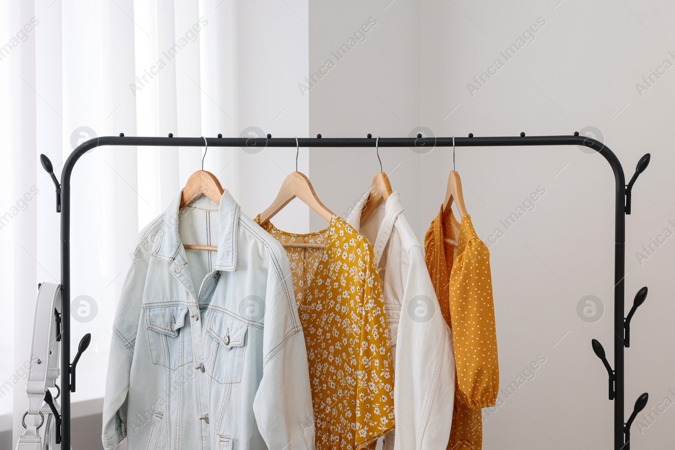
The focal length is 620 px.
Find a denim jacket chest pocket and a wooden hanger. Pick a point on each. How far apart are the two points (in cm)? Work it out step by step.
Denim jacket chest pocket: pixel (226, 347), depth ≈ 122.2 cm
Wooden hanger: pixel (201, 189), depth ≈ 128.8 cm
Offset in the image plane ≈ 32.3 cm
Depth offset = 128.8 − 122.2 = 6.6 cm
Total distance = √(offset in the image plane² + depth offset²) = √(32.3² + 6.6²) = 33.0 cm
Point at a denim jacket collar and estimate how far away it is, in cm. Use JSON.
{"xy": [224, 238], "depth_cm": 122.1}
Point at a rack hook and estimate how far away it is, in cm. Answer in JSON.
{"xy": [634, 177], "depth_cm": 126.6}
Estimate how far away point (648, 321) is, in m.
1.663
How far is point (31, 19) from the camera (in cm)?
149.1
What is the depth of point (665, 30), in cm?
161.6
